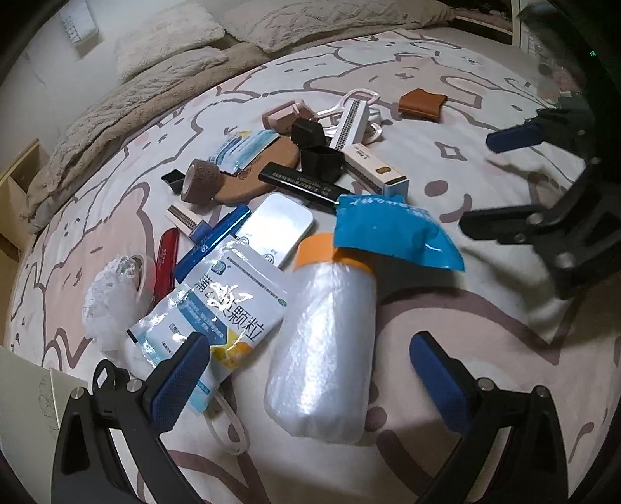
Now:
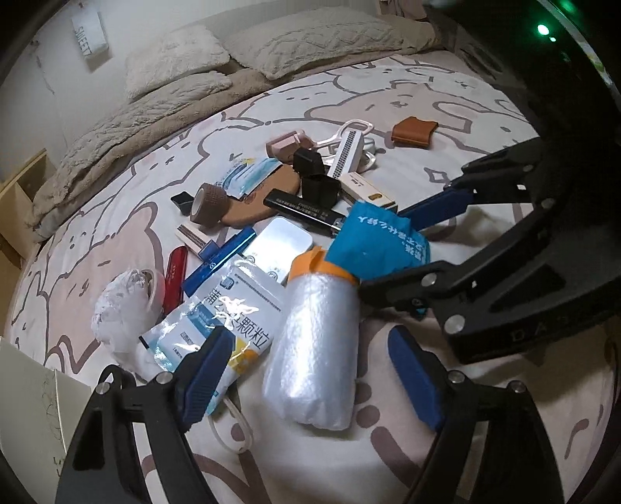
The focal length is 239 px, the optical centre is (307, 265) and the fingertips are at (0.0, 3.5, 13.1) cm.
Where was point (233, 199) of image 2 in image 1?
[226, 174]
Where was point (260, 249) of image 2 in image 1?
[254, 228]
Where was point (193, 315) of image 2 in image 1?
[183, 304]
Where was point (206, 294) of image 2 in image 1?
[196, 280]
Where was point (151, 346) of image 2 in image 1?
[140, 340]
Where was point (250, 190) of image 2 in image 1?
[244, 165]
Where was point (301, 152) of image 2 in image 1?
[300, 123]
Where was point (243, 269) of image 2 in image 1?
[237, 252]
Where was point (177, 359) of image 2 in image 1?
[165, 354]
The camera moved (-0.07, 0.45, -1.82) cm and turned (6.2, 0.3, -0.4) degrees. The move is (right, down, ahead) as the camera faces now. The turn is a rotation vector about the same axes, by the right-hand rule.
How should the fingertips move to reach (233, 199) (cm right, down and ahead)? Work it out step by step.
Same point in image 1: (226, 174)
Lens distortion: small
Corrected for the turn = (226, 174) rotated by (-6.2, -0.3, 0.4) degrees = (228, 202)
Disparity in x = 228 - 233 = -5 px, too small to triangulate
Depth by eye ≈ 23.6 cm
Right of the camera ≈ -7.8 cm
Down from the camera ≈ -7.0 cm
From the fingertips = (right, down, depth) - fingertips = (-7.8, -7.0, 23.6) - (0.0, 3.5, 13.1) = (-7.8, -10.5, 10.5) cm
Between the fingers? no
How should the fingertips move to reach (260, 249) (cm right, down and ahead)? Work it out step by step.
Same point in image 1: (254, 228)
Lens distortion: small
Corrected for the turn = (254, 228) rotated by (-6.2, -0.3, 0.4) degrees = (253, 254)
Disparity in x = 253 - 260 = -7 px, too small to triangulate
Depth by eye ≈ 17.7 cm
Right of the camera ≈ -3.6 cm
Down from the camera ≈ -1.3 cm
From the fingertips = (right, down, depth) - fingertips = (-3.6, -1.3, 17.7) - (0.0, 3.5, 13.1) = (-3.6, -4.8, 4.6) cm
Between the fingers? no
